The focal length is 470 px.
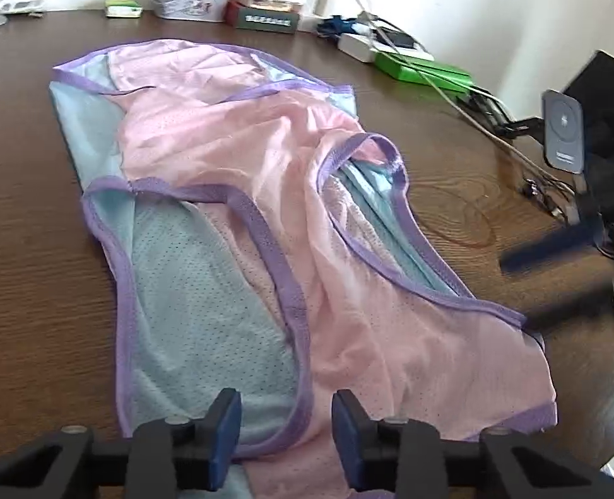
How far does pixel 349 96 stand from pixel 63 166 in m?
0.30

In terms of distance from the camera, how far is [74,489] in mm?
68

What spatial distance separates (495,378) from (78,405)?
0.17 m

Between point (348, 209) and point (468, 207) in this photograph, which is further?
point (468, 207)

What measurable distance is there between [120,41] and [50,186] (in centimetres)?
33.8

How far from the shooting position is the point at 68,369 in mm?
164

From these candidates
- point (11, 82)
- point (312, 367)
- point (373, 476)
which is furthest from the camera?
point (11, 82)

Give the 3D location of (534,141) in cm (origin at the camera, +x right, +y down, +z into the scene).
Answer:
(31.8, -15.5, 59.6)

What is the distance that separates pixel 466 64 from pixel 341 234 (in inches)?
36.56

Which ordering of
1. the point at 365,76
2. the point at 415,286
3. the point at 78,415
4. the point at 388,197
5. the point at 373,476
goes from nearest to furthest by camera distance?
the point at 373,476 → the point at 78,415 → the point at 415,286 → the point at 388,197 → the point at 365,76

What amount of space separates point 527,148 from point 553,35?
74.1cm

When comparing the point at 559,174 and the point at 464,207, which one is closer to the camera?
the point at 464,207

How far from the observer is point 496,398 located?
187 millimetres

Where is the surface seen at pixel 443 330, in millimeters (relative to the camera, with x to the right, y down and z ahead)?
(67, 39, 222)

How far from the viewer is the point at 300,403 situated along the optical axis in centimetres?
16.9

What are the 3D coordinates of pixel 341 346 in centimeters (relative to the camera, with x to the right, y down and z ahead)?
(1.5, 4.1, 19.7)

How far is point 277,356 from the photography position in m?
0.19

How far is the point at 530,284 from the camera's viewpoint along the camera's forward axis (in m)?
0.30

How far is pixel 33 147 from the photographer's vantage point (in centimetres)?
27.7

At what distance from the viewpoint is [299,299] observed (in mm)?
216

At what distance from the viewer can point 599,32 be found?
1.05m

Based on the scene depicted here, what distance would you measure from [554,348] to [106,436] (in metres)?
0.25

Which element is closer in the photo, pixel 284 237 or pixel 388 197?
pixel 284 237
